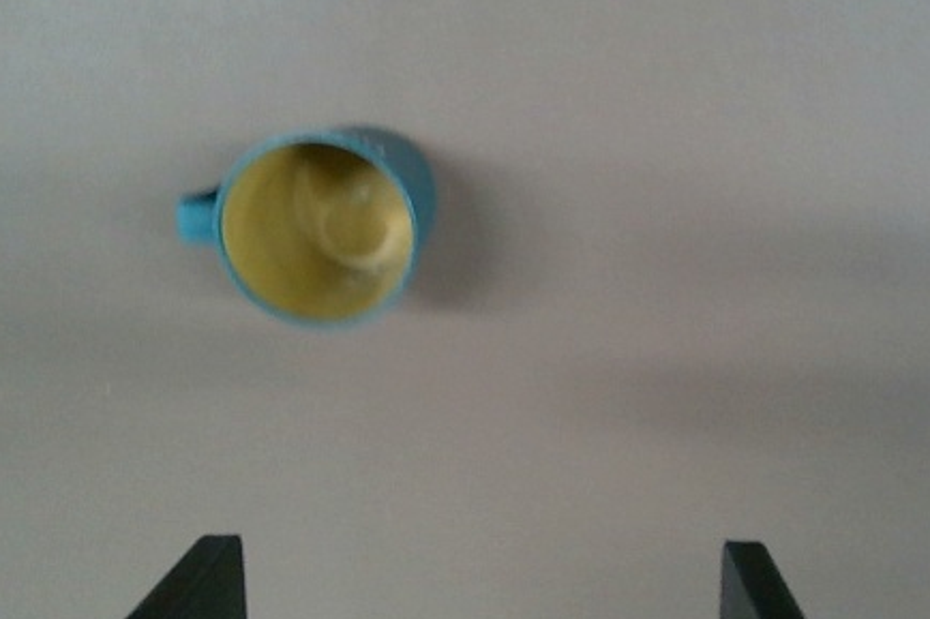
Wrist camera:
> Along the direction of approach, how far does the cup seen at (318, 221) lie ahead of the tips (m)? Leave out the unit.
0.278
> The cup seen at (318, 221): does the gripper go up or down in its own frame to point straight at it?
up
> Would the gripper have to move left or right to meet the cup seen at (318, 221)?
left
